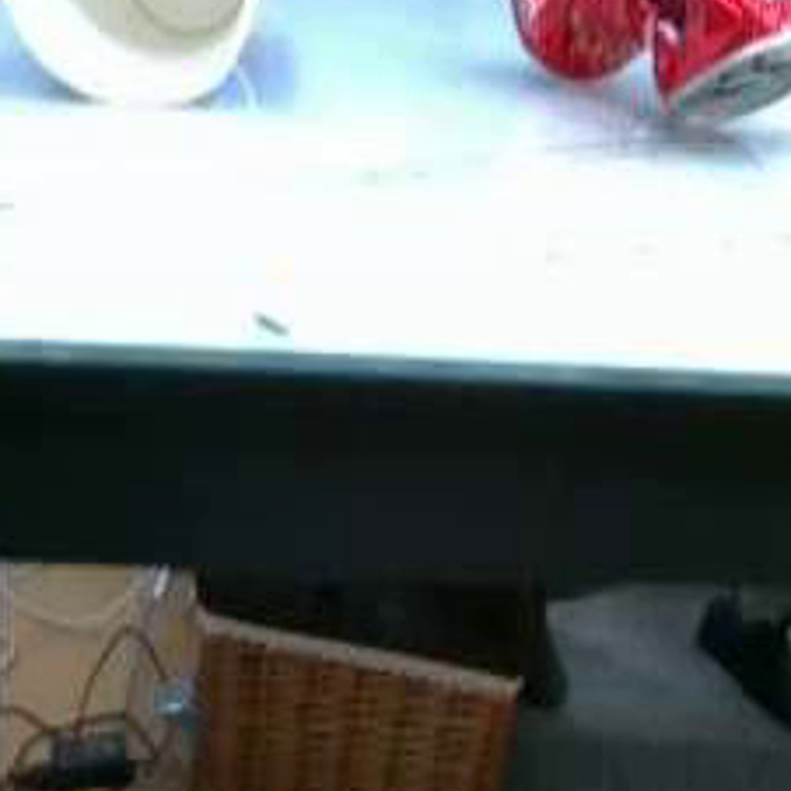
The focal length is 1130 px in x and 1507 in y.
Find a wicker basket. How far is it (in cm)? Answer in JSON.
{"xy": [344, 750], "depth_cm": 105.6}
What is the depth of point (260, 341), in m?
0.23
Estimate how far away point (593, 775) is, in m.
1.23
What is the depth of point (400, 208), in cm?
30.6
